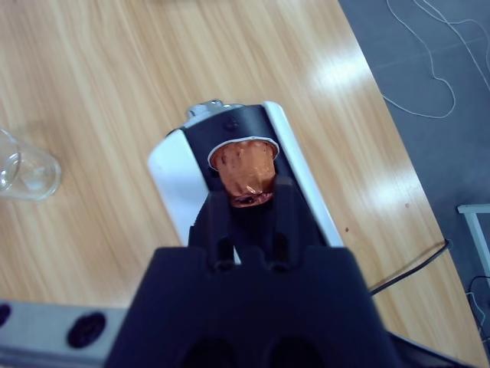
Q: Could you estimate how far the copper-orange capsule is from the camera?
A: It's roughly 4.3 inches from the lens.
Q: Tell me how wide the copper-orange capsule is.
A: 1.1 inches or so.
